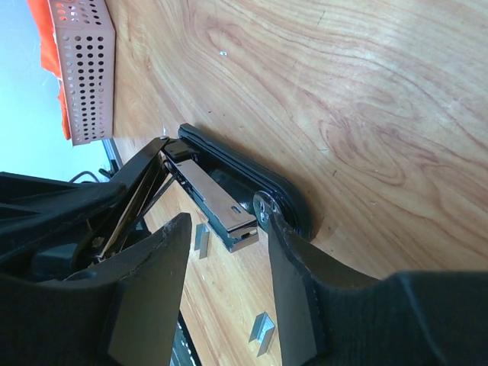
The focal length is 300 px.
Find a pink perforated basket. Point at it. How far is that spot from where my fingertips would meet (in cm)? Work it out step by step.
Where the fingertips would meet: at (228, 220), depth: about 14.9 cm
Pink perforated basket: at (84, 28), depth: about 43.7 cm
Ahead = object depth - fingertip depth = 43.7 - 14.9 = 28.8 cm
Right of the fingertips: about -22.8 cm
Down from the fingertips: about -24.6 cm
Straight-line distance = sqrt(ahead^2 + right^2 + down^2) = sqrt(28.8^2 + (-22.8)^2 + (-24.6)^2) = 44.2 cm
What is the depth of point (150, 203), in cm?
19.2
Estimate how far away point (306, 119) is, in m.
0.14
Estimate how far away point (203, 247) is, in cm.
28.7
